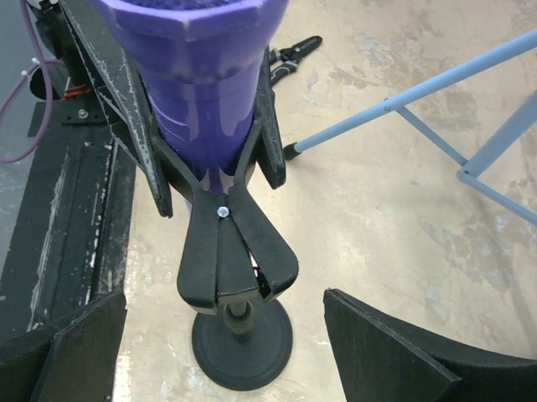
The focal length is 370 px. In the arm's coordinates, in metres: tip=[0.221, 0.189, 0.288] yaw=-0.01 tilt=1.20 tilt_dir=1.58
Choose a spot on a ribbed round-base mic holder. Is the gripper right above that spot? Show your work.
Ribbed round-base mic holder: at (232, 353)
Spot straight below the gripper: (224, 299)
Offset right in the image ≈ -0.006 m (as if seen from straight overhead; perspective puts the point's pixel right of the landing spot)
Offset up in the image ≈ 0.005 m (as if seen from straight overhead; perspective puts the point's pixel below the landing spot)
Image right, in the arm's axes = (cos(yaw), sin(yaw)) = (cos(-0.01), sin(-0.01)) = (1.000, -0.010)
Image up, in the arm's axes = (-sin(yaw), cos(yaw)) = (0.010, 1.000)
Move = offset right × image right + offset up × image up = -0.006 × (1.000, -0.010) + 0.005 × (0.010, 1.000) = (-0.006, 0.005) m
Target = tip + move = (0.221, 0.189) + (-0.006, 0.005) = (0.215, 0.194) m
Length of the move = √((-0.006)² + 0.005²) = 0.008 m
Lined up (within 0.02 m)? 0.008 < 0.02, so yes
